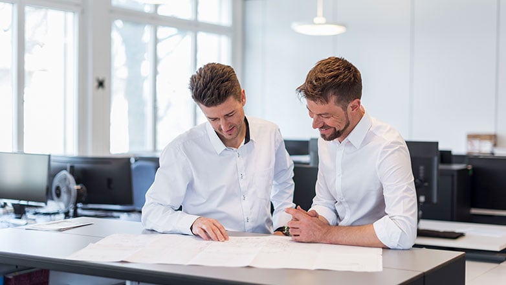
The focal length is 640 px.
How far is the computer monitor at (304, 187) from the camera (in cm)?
398.8
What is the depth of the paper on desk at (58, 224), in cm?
295.7
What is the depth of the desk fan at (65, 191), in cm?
478.5
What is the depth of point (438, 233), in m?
3.86
